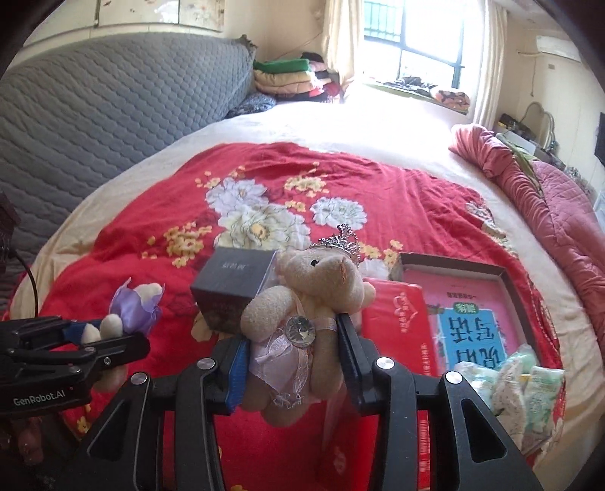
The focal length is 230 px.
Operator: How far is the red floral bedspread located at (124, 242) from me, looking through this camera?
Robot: 33.2 cm
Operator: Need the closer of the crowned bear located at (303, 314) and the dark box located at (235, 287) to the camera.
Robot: The crowned bear
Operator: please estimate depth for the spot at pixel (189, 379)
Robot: 6.6 cm
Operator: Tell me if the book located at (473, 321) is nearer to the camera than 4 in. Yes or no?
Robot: No
